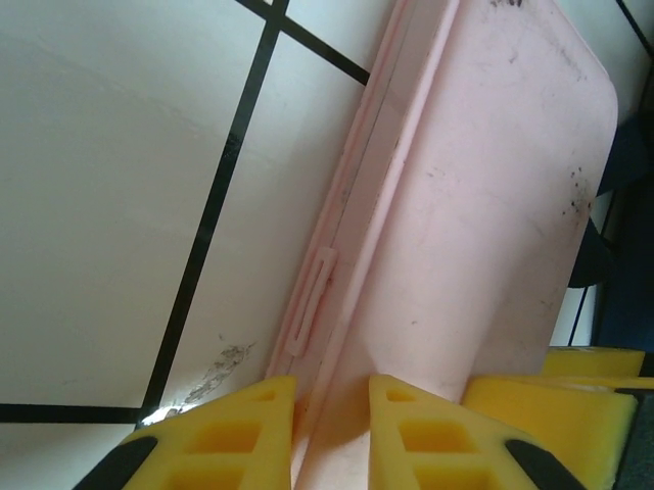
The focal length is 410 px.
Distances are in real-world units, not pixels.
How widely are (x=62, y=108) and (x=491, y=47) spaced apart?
0.099 m

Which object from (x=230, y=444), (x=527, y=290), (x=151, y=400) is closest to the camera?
(x=230, y=444)

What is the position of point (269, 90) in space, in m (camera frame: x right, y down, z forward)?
(-0.014, -0.038, 0.098)

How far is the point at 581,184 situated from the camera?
5.45 inches

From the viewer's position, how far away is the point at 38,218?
0.077 meters

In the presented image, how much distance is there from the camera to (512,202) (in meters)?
0.116

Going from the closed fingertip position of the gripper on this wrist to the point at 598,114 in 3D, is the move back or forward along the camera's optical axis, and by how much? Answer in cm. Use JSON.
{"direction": "forward", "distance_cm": 4.5}

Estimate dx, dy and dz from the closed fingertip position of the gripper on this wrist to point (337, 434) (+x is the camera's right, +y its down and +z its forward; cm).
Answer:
(0.1, 0.7, -0.5)

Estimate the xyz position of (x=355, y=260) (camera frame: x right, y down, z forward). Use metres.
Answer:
(0.007, 0.003, 0.089)

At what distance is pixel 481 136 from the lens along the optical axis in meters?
0.104

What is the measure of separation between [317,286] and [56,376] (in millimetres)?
58

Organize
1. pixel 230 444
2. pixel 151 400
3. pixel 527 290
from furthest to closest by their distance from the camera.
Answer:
pixel 527 290 > pixel 151 400 > pixel 230 444

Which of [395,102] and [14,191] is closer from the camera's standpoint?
[14,191]

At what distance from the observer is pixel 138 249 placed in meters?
0.087

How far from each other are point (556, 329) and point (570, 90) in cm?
11.9

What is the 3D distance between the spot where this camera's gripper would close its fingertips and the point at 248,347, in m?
0.026

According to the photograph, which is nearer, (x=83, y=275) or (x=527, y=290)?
(x=83, y=275)

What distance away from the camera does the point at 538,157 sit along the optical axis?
12.0 centimetres

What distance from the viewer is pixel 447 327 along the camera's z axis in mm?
106

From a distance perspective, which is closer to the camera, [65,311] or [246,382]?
[65,311]

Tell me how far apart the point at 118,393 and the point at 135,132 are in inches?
2.25

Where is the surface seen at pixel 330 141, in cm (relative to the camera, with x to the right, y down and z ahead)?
(0.1, -2.9, 10.9)

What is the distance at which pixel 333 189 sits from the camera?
11.0cm

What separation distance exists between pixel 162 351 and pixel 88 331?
0.054 feet

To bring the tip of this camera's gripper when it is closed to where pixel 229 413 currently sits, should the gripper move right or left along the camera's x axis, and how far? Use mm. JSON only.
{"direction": "left", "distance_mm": 19}

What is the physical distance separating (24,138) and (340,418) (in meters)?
0.084

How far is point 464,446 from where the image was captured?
0.066 metres
